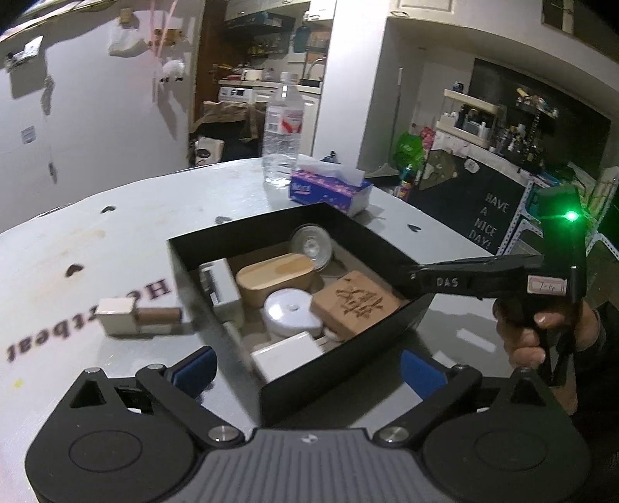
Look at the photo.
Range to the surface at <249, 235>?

approximately 11.7 inches

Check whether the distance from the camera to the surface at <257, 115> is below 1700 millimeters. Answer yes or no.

yes

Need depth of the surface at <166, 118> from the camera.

approximately 34.6 inches

